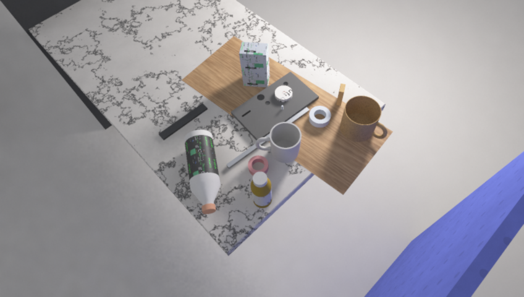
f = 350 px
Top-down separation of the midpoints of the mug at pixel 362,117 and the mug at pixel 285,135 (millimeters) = 199
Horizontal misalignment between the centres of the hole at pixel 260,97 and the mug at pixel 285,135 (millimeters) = 174
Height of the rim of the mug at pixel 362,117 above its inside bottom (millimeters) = 74
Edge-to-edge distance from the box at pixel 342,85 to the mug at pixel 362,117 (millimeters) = 34
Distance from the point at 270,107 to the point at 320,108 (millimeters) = 132
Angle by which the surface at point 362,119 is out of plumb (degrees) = 89
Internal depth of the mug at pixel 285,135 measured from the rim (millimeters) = 74
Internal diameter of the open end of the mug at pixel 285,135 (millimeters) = 68
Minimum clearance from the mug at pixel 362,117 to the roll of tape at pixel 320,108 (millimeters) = 28
